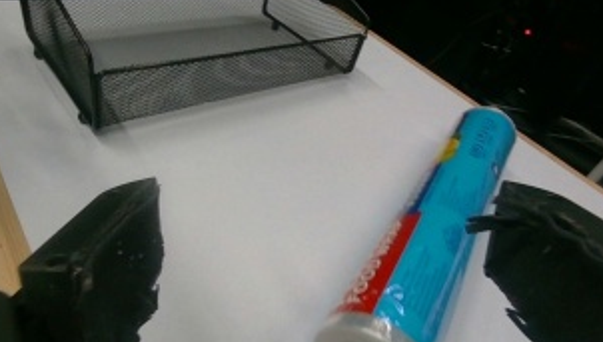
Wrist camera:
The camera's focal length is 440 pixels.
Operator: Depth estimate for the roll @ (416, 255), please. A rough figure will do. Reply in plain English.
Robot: From the lens, the roll @ (416, 255) is about 26 cm away.
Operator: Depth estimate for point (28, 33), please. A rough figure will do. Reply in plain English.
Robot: From the lens, point (28, 33) is about 40 cm away.
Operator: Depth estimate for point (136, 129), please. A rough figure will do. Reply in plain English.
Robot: From the lens, point (136, 129) is about 36 cm away.
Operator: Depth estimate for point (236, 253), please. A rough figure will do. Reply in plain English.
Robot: From the lens, point (236, 253) is about 30 cm away.
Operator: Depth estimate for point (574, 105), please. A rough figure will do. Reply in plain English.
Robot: From the lens, point (574, 105) is about 220 cm away.
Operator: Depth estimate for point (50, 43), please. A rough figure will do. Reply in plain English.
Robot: From the lens, point (50, 43) is about 37 cm away.
